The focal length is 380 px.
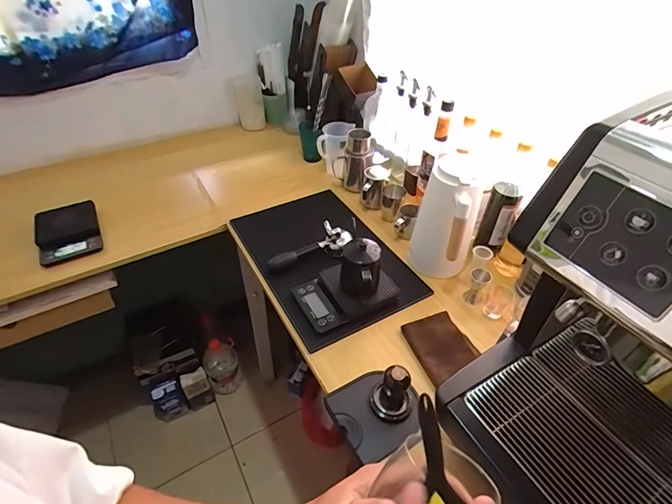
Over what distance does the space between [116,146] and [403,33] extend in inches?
37.60

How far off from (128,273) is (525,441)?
1341mm

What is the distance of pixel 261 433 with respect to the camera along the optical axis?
149.6 centimetres

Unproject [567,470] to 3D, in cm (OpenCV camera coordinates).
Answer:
(27.7, 26.2, 45.2)

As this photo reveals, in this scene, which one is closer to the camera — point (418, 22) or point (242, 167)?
point (418, 22)

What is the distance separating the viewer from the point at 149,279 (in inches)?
54.50

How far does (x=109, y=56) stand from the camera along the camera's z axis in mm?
1157

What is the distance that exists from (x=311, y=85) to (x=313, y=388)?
112.2 cm

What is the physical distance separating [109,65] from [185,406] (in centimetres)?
123.0

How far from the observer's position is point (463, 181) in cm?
68.2

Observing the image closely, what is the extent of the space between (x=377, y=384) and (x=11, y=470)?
1.586 ft

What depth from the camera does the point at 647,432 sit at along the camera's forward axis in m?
0.48

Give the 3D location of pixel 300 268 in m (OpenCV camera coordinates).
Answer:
(-0.080, 0.038, 0.848)

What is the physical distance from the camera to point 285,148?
127.5 centimetres

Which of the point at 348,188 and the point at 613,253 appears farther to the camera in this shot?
the point at 348,188

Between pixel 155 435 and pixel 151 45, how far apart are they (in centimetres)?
141.7

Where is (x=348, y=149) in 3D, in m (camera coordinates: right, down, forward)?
(0.035, -0.280, 1.031)

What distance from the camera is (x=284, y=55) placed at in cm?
137.2

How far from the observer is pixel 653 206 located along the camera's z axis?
0.835 ft

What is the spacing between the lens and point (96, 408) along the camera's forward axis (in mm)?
1453

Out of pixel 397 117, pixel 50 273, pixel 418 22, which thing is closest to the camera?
pixel 50 273

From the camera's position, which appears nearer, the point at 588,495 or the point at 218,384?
the point at 588,495

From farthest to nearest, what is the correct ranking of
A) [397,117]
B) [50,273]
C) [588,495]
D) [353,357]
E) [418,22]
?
[397,117] > [418,22] > [50,273] > [353,357] > [588,495]
